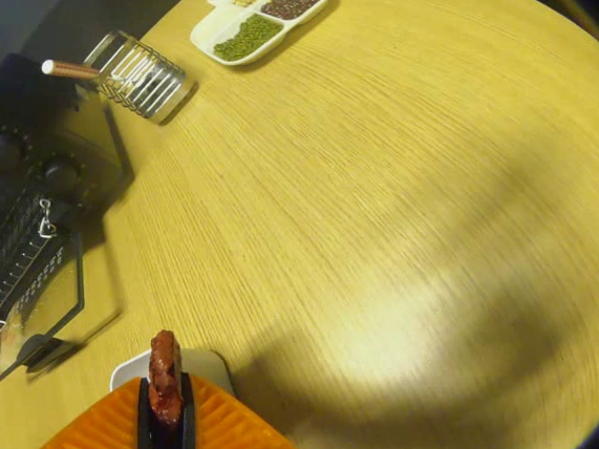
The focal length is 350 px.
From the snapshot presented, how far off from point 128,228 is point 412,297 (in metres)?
0.263

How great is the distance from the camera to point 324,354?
165mm

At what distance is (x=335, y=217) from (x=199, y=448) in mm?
147

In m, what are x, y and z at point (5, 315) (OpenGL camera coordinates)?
(-0.379, -0.143, -0.304)

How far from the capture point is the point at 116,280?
274 mm

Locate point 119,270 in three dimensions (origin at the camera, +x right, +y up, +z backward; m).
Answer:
(-0.166, -0.049, -0.277)

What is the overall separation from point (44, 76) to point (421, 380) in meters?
0.524

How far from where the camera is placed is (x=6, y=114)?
0.634ft

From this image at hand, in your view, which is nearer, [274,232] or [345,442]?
[345,442]

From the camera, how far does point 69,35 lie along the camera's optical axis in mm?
381

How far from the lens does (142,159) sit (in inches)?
12.70

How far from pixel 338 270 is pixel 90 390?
26.5 cm

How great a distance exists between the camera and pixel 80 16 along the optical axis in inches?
14.39

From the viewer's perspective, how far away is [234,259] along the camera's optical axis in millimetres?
216

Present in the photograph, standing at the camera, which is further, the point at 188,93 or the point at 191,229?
the point at 188,93

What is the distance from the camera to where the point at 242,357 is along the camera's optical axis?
18.6 cm

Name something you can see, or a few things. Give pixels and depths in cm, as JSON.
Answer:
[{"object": "food", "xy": [166, 373], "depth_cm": 10.0}]

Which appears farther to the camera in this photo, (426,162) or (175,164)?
(175,164)
